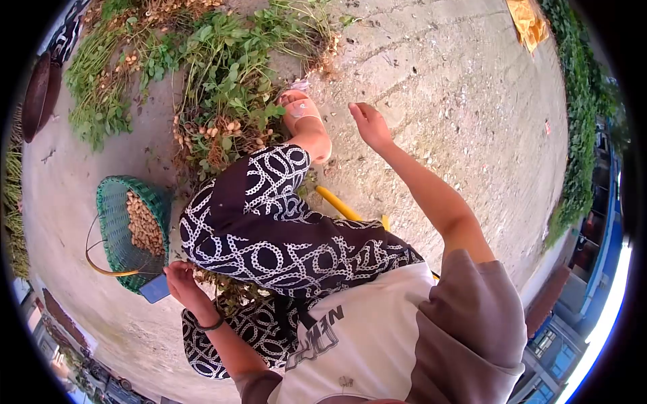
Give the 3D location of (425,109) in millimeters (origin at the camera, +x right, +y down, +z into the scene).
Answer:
(467, -393, 779)

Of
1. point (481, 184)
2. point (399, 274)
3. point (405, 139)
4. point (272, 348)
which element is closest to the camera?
point (399, 274)

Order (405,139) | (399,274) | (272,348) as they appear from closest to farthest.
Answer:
(399,274) → (272,348) → (405,139)

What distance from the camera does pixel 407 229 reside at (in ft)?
3.191

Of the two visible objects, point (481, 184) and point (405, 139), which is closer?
point (405, 139)

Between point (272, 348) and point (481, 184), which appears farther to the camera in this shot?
point (481, 184)

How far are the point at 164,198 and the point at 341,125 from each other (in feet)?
2.136

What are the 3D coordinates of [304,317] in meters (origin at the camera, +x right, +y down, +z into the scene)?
(-0.035, 0.253, 0.386)

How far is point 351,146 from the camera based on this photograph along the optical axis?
738 mm

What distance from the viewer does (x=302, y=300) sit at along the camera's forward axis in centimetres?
43.9

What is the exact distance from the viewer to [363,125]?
40.2 centimetres

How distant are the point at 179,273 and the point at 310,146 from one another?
1.421 feet

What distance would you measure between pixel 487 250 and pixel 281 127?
2.113 feet

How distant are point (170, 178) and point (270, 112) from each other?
0.494 meters

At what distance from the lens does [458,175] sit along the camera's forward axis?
0.997 meters

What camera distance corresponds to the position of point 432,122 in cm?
81.7

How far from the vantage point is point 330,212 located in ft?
2.614

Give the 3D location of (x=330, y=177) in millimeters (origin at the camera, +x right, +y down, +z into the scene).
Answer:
(36, -74, 759)

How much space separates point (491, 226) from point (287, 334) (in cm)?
185.2

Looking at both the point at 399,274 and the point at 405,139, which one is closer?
the point at 399,274

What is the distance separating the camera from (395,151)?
37.8 centimetres

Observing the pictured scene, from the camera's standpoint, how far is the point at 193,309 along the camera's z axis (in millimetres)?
313

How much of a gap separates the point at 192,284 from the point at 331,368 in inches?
13.67
